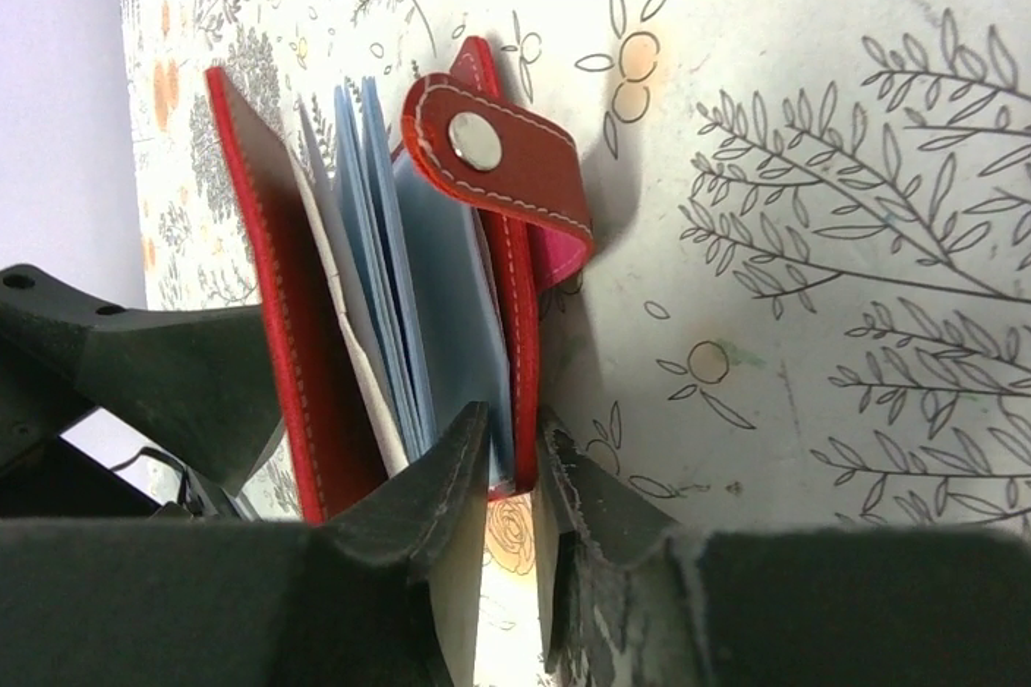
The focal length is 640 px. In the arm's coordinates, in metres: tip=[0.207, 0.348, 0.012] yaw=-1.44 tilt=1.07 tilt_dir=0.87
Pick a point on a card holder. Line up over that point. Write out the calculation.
Card holder: at (404, 280)
Spot straight below the gripper: (509, 420)
Gap right in the picture: about 0.000 m
Gap up in the picture: about 0.034 m
Picture right, in the arm's axes = (cos(yaw), sin(yaw)) = (cos(-1.44), sin(-1.44)) = (0.130, -0.991)
Picture up, in the arm's axes = (-sin(yaw), cos(yaw)) = (0.991, 0.130)
Move = gap right * picture right + gap up * picture up = 0.000 * (0.130, -0.991) + 0.034 * (0.991, 0.130) = (0.034, 0.004) m
New position = tip + move = (0.207, 0.348) + (0.034, 0.004) = (0.241, 0.352) m
Length of the move = sqrt(0.034^2 + 0.004^2) = 0.034 m
Lined up before the move (within 0.02 m)? 0.034 >= 0.02, so no
